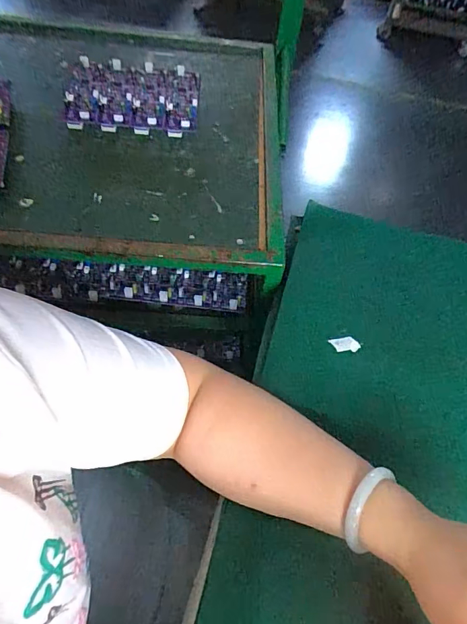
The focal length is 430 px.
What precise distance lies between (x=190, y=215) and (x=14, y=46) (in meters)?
0.510

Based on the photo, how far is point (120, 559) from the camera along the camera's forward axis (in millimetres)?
478

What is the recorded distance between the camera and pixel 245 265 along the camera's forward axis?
0.495 meters

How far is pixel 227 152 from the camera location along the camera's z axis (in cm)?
62.0

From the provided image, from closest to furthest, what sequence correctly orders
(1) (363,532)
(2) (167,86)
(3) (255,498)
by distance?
(1) (363,532) → (3) (255,498) → (2) (167,86)

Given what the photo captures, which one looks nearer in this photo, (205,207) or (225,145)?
(205,207)

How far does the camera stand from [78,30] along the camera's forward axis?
0.826m

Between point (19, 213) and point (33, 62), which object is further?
point (33, 62)

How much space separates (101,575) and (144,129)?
57.9 centimetres

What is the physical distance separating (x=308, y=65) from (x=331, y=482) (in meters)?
2.509

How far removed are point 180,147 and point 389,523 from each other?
53.8cm

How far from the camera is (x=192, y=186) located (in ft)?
1.876

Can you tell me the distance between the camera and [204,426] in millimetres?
347

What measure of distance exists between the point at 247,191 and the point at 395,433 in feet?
1.128

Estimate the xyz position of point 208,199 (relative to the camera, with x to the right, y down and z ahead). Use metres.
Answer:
(-0.032, -0.145, 0.554)

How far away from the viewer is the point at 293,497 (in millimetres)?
316

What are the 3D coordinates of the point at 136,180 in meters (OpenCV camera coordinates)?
(-0.133, -0.179, 0.587)

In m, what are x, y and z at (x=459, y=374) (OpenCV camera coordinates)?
(0.237, 0.065, 0.449)

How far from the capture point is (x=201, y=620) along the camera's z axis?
33.4 centimetres

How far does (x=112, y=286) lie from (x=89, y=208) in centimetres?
11.0

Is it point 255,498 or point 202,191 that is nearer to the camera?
point 255,498

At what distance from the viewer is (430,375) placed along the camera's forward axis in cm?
44.8

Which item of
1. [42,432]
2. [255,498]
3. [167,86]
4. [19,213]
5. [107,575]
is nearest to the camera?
[42,432]
